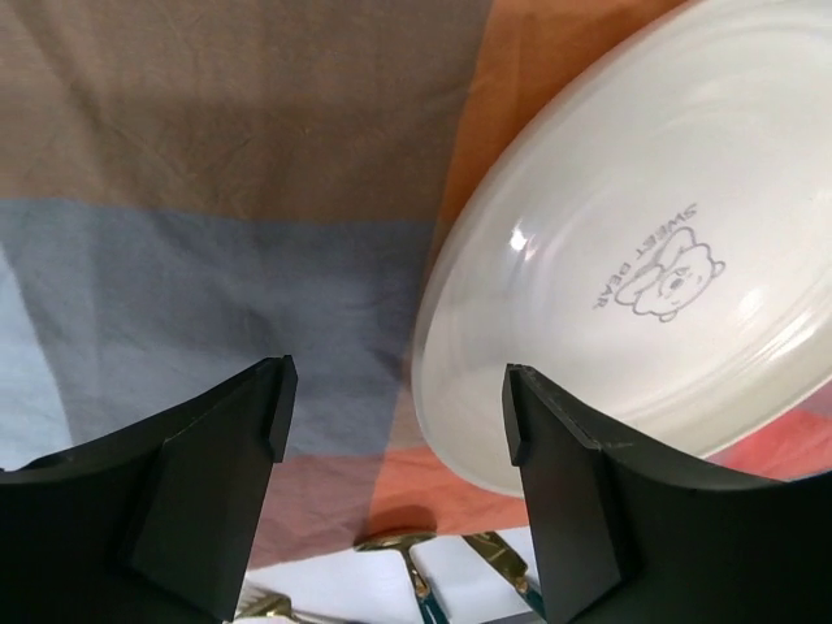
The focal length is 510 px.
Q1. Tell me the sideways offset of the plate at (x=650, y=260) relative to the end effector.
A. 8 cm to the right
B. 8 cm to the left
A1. A

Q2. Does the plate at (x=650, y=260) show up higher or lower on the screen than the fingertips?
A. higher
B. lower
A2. A

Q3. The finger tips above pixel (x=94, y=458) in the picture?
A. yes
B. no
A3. A

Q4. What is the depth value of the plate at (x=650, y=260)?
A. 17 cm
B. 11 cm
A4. A

